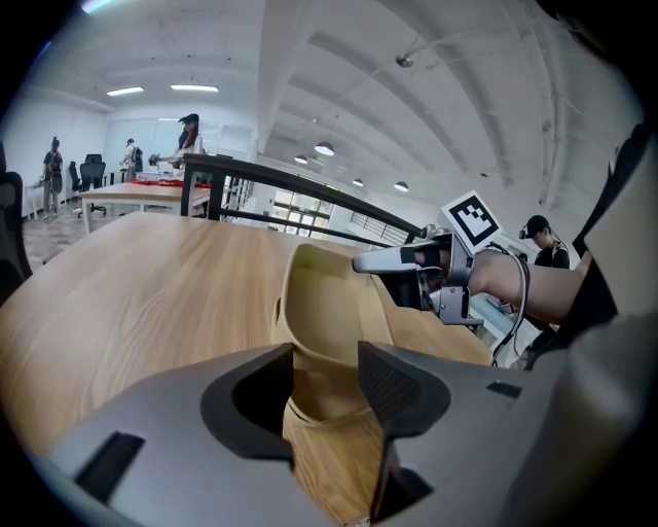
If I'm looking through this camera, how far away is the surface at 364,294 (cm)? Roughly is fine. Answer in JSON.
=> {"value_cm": 19}
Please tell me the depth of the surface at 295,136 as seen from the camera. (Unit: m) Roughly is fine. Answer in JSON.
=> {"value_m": 4.41}
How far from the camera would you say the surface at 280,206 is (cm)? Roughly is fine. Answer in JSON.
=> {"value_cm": 586}
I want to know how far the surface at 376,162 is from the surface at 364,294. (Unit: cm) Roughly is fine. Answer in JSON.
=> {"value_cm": 643}
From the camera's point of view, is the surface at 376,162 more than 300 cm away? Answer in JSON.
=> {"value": true}
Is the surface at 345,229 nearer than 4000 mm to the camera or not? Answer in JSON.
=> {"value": false}
